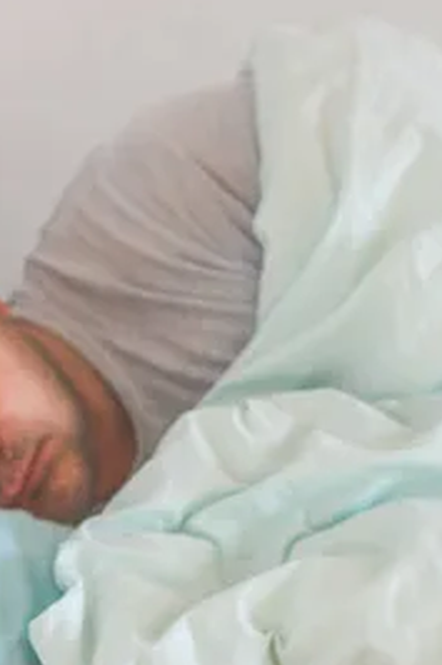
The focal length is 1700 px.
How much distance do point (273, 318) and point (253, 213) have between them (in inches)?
6.3

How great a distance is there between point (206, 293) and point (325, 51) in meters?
0.22

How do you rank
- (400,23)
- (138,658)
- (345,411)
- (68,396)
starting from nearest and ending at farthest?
(138,658)
(345,411)
(68,396)
(400,23)

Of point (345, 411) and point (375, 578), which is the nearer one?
point (375, 578)

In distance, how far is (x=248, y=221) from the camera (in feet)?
4.58

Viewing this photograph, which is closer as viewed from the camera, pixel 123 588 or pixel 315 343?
pixel 123 588

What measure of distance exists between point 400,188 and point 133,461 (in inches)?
12.2

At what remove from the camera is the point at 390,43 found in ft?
4.62

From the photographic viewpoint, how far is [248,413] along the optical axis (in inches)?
45.5

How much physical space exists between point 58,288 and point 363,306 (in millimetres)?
359

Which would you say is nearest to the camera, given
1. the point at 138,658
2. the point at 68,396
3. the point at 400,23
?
the point at 138,658

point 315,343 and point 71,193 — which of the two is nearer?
point 315,343

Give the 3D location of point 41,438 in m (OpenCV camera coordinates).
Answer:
(-0.14, 0.08, 1.30)

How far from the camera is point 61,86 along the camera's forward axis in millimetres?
1877

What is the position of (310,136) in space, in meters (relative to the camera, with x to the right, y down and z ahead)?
(0.07, -0.15, 1.34)

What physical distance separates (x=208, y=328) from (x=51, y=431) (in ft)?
0.55

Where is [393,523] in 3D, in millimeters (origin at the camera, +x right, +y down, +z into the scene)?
(99, 110, 979)

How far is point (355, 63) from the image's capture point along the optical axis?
4.52 feet

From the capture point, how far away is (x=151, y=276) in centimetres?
144

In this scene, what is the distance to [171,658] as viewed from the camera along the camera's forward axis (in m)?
0.91

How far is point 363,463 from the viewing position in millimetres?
1064

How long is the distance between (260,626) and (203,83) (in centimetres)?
103

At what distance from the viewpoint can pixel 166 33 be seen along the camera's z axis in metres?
1.87
